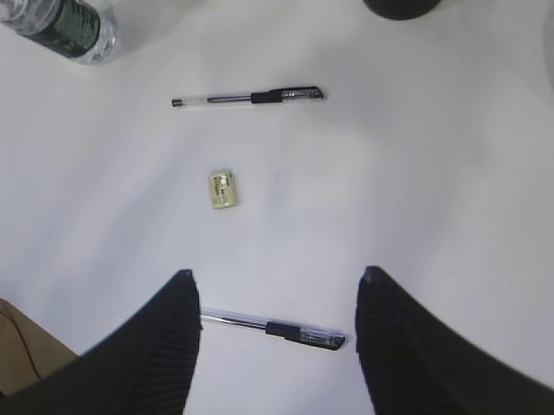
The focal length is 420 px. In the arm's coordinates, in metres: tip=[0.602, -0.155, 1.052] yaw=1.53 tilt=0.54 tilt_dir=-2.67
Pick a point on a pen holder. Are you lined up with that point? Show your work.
Pen holder: pixel (401, 13)
Spot straight below the gripper: (352, 229)
Gap right in the image: about 0.044 m
Gap up in the image: about 0.186 m
Image right, in the arm's axes = (cos(yaw), sin(yaw)) = (cos(1.53), sin(1.53)) = (0.041, 0.999)
Image up, in the arm's axes = (-sin(yaw), cos(yaw)) = (-0.999, 0.041)
Move = gap right * image right + gap up * image up = 0.044 * (0.041, 0.999) + 0.186 * (-0.999, 0.041) = (-0.184, 0.052) m
New position = tip + move = (0.602, -0.155) + (-0.184, 0.052) = (0.418, -0.103) m
Length of the move = sqrt((-0.184)^2 + 0.052^2) = 0.191 m
Lined up (within 0.02 m)? 0.191 >= 0.02, so no
